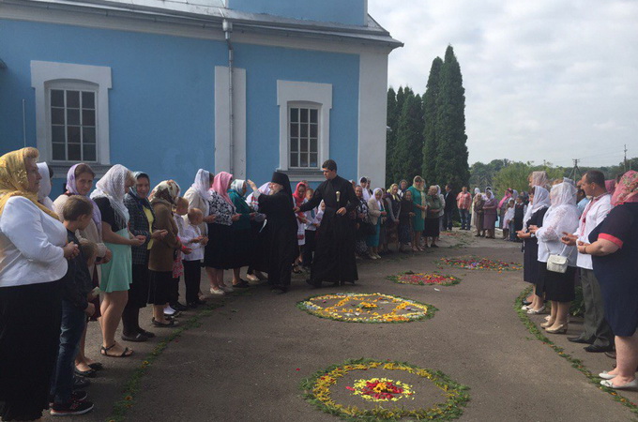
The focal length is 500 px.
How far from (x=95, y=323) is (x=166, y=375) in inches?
91.0

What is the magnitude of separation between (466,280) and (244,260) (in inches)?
177

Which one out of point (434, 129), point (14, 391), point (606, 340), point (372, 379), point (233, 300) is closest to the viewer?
point (14, 391)

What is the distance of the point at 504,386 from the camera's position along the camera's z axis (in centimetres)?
471

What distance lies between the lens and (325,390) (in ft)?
14.9

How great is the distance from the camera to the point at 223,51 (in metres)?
12.9

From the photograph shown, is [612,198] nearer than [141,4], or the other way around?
[612,198]

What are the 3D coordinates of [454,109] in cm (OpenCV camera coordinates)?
(838, -630, 3077)

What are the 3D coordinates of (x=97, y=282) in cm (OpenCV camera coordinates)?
(-218, 70, 488)

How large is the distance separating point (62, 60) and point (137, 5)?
7.27ft

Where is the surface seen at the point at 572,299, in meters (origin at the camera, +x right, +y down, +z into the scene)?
(3.27, 1.14, 6.41)

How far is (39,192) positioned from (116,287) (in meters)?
1.34

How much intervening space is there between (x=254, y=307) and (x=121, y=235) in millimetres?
2994

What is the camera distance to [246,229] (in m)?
8.70

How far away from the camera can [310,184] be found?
13.8 meters

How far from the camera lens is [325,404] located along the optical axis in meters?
4.25

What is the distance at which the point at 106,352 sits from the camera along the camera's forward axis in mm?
5293

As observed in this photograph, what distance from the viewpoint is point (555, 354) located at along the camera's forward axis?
566 cm

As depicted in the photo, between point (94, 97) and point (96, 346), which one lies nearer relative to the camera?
point (96, 346)

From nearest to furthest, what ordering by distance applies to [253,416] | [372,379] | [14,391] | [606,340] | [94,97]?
1. [14,391]
2. [253,416]
3. [372,379]
4. [606,340]
5. [94,97]

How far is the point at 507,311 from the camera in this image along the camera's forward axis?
7574 mm

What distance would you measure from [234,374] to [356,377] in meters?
1.22

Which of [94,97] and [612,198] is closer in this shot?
[612,198]
